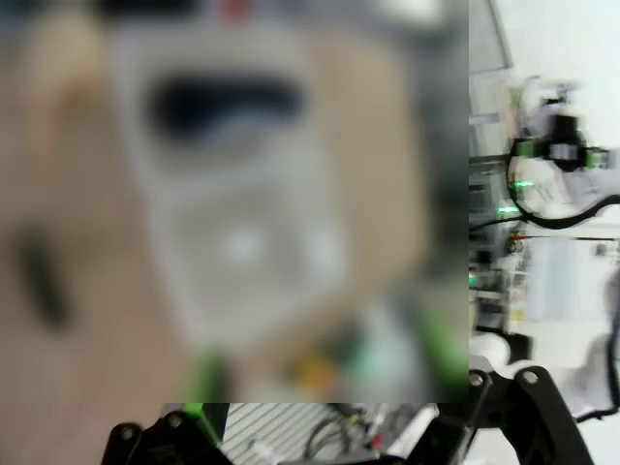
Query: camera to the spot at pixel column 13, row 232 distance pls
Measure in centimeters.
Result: 28.7 cm
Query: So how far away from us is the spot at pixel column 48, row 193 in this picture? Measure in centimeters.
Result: 31.9 cm
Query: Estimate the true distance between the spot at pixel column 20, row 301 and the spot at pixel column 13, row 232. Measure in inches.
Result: 3.1 in
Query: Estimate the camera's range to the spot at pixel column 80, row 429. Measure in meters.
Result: 0.337 m
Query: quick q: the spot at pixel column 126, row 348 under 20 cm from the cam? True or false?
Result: False
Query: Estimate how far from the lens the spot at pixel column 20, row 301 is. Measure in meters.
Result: 0.295 m
